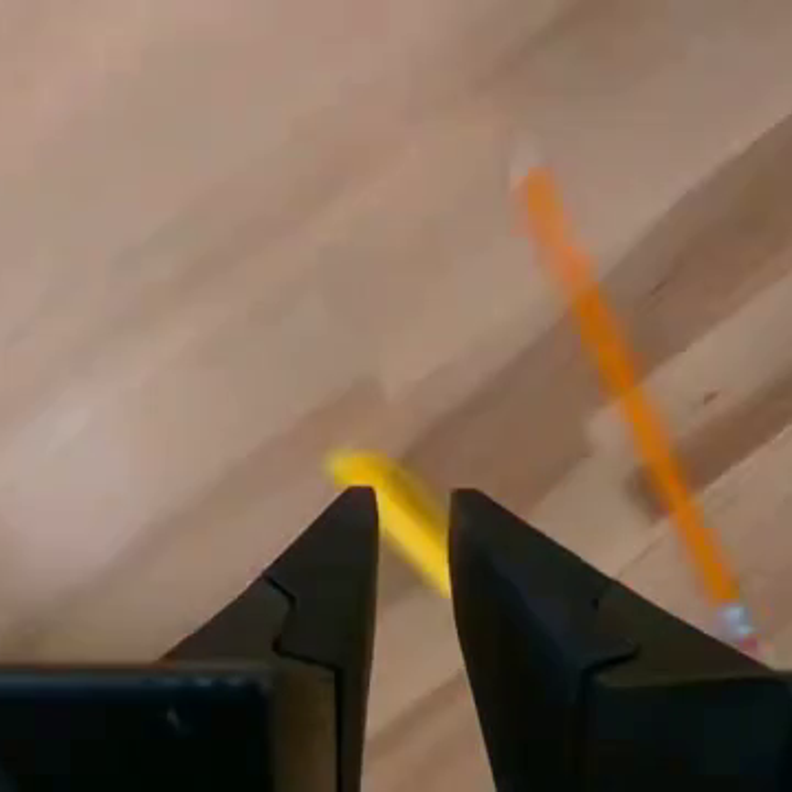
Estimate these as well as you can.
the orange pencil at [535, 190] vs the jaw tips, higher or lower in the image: Higher.
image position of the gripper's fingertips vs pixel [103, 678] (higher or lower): Higher.
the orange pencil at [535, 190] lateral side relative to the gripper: Right.
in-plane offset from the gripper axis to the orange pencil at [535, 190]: 4.6 centimeters to the right and 4.1 centimeters up.
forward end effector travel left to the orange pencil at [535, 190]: 13.9 centimeters.
